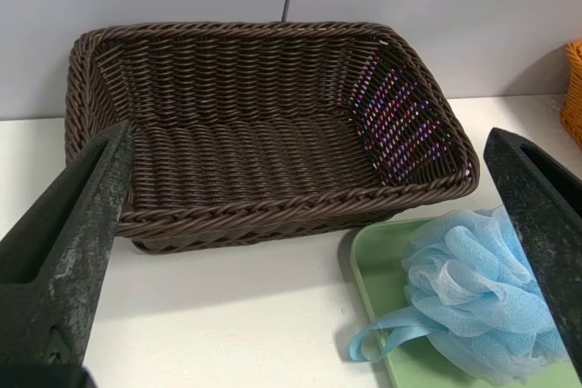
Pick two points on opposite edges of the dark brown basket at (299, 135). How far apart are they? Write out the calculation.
Actual span: about 29.5 cm
Opposite edges: (66, 145), (452, 114)
Span in pixels = sqrt((452 - 66)^2 + (145 - 114)^2) = 387 px
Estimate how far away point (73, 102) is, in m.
0.332
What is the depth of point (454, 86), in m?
0.550
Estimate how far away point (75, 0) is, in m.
0.372
